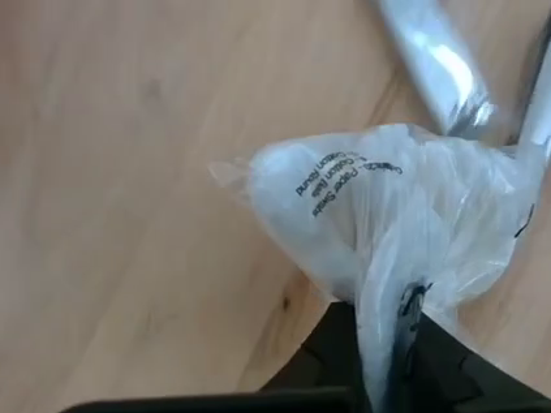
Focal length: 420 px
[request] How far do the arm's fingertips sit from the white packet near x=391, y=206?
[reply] The separation between the fingertips and the white packet near x=391, y=206 measures 0.031 meters.
